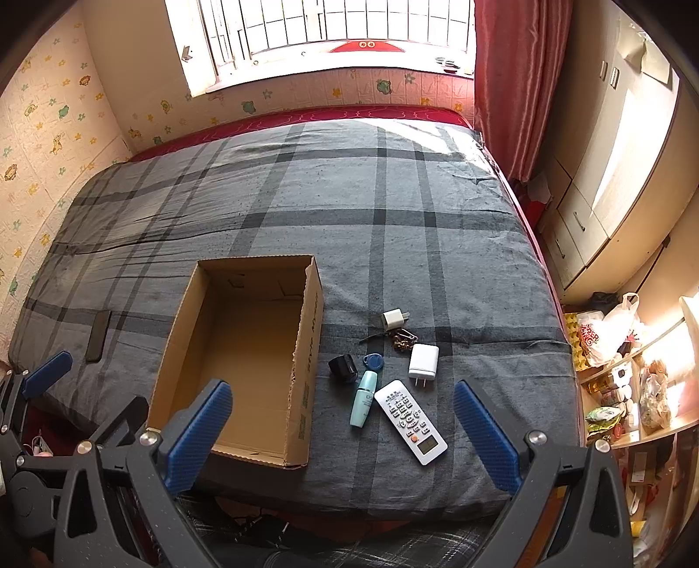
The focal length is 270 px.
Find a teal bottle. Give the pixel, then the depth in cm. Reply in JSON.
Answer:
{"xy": [364, 399], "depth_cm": 37.2}

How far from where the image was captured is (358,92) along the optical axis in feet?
3.30

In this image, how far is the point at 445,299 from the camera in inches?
18.23

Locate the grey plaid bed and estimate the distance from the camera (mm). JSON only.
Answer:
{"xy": [393, 210], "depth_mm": 595}

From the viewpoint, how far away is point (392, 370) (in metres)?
0.41

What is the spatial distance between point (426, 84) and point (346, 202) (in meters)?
0.93

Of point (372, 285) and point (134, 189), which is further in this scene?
point (134, 189)

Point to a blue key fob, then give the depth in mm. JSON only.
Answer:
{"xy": [371, 361], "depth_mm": 416}

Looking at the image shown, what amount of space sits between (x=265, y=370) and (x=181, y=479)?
1.214 feet

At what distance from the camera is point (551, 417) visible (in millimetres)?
312

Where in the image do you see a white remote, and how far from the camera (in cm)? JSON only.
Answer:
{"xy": [411, 422], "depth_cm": 35.2}

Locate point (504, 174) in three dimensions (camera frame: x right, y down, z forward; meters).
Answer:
(0.794, -0.636, 1.052)

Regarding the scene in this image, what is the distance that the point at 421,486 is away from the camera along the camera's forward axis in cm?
30.9

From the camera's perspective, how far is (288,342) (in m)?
0.45

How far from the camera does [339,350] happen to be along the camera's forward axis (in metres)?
0.43

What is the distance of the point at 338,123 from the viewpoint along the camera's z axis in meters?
0.82

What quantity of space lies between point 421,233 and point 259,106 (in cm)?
118.5

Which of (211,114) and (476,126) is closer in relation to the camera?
(476,126)

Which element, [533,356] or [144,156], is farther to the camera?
[144,156]

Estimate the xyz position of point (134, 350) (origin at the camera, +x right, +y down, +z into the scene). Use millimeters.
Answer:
(-468, 105, 459)

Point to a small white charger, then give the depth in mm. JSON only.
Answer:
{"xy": [394, 319], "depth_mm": 435}

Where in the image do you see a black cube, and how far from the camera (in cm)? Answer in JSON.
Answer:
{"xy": [344, 368], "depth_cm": 38.9}

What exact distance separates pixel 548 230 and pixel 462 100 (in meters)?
0.78
